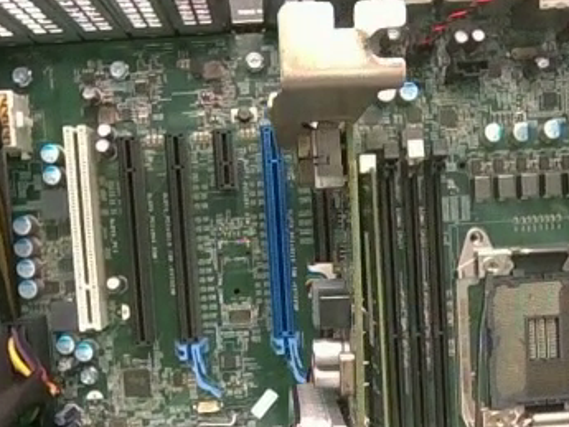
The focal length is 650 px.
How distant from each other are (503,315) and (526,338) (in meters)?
0.01

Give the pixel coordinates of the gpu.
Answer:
[324, 426]

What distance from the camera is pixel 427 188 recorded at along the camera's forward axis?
283 mm

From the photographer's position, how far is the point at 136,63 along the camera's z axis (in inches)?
11.21

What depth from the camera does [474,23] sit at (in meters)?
0.29

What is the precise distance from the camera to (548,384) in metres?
0.28

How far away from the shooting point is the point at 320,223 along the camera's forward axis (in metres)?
0.28

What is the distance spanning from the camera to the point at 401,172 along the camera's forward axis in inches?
11.09

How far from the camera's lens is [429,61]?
0.942 feet

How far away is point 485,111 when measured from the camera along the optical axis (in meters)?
0.29

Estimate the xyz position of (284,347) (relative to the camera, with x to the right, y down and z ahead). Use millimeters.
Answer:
(0, 57, 273)

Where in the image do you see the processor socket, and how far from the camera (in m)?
(540,337), 0.285 m

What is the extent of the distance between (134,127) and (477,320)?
17.2 cm

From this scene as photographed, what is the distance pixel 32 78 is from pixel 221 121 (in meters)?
0.08

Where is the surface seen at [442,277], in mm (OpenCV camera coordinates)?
(70, 29, 285)

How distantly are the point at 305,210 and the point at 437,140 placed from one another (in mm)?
62
